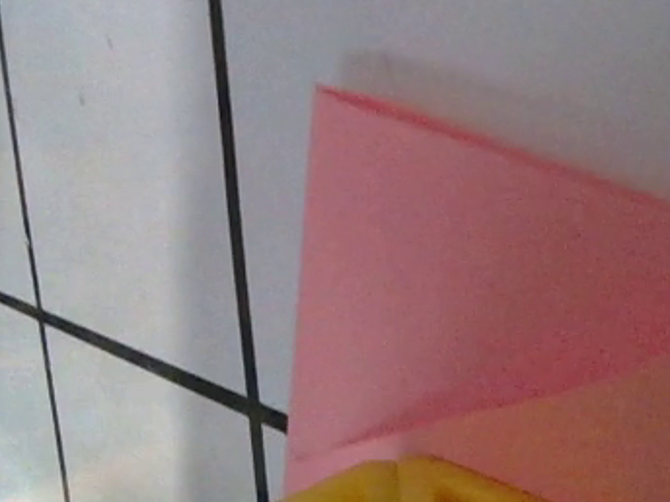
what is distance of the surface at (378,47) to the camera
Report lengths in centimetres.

10.0

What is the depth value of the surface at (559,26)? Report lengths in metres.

0.080

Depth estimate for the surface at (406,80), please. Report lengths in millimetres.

97

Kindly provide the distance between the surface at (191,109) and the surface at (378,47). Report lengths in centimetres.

4.8

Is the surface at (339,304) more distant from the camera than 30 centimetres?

no

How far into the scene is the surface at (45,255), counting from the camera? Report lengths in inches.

8.0

